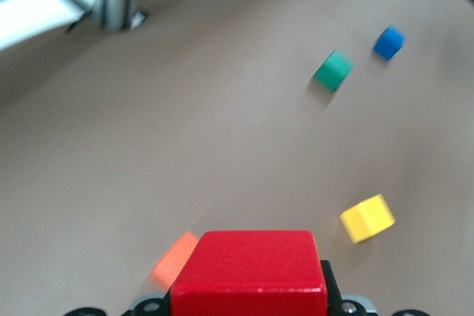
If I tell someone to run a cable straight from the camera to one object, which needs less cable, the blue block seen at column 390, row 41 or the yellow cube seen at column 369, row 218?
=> the yellow cube
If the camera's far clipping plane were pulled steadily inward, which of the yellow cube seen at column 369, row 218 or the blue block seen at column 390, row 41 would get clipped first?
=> the blue block
